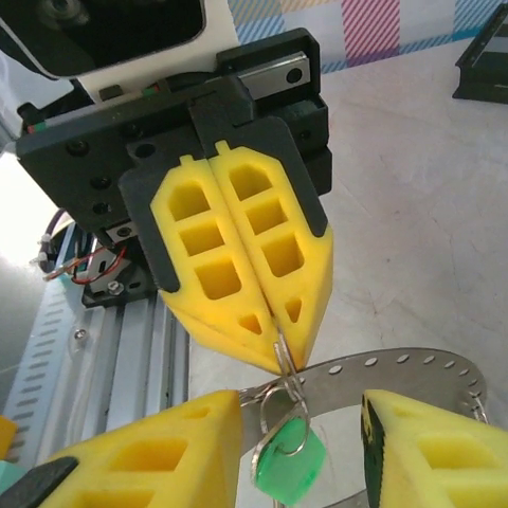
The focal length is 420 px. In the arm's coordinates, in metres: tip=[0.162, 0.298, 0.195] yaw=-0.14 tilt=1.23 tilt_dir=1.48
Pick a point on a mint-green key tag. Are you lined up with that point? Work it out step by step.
Mint-green key tag: at (289, 458)
Where the gripper would land if lowered straight down: (316, 460)
Error right in the picture ~ -0.007 m
Error up in the picture ~ -0.001 m
Picture right, in the arm's axes = (cos(yaw), sin(yaw)) = (cos(-0.14), sin(-0.14)) = (0.990, -0.140)
Picture up, in the arm's axes = (-sin(yaw), cos(yaw)) = (0.140, 0.990)
Move = error right * picture right + error up * picture up = -0.007 * (0.990, -0.140) + (-0.001) * (0.140, 0.990) = (-0.007, 0.000) m
New position = tip + move = (0.162, 0.298) + (-0.007, 0.000) = (0.155, 0.298) m
Length of the move = sqrt((-0.007)**2 + 0.000**2) = 0.007 m
Lined up (within 0.02 m)? 0.007 < 0.02, so yes
